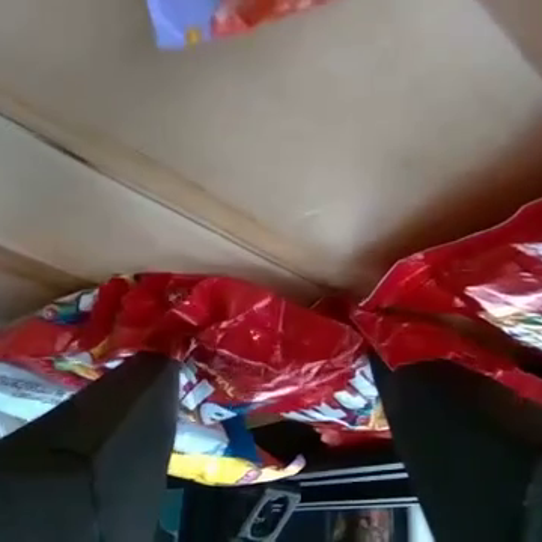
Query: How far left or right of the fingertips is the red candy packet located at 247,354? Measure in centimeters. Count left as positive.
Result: +0.9
